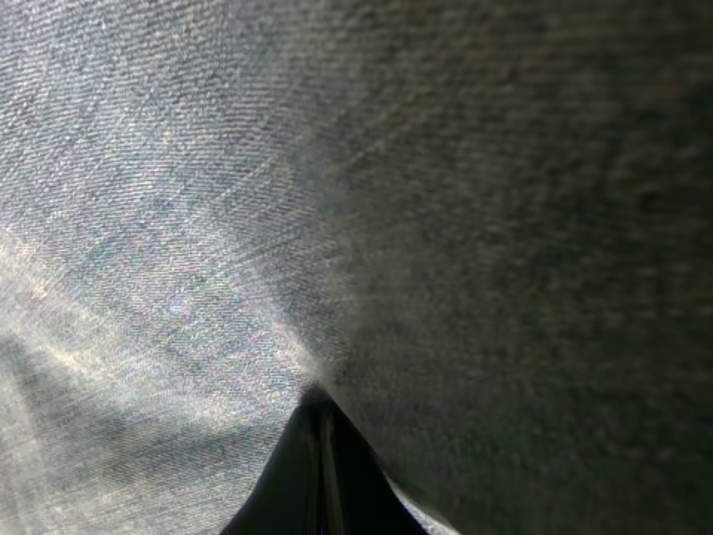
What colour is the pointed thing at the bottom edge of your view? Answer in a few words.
Black or very dark
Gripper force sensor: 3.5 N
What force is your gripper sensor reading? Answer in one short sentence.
My gripper force sensor reads 3.5 N.
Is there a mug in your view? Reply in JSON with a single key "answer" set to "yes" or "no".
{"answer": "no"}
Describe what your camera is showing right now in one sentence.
A close-up of greyish-blue woven fabric, brightly lit on the left and in shadow on the right, with a dark pointed gripper tip touching it at the bottom.
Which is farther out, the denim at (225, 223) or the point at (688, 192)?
The denim at (225, 223).
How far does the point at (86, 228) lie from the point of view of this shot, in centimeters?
10.5cm.
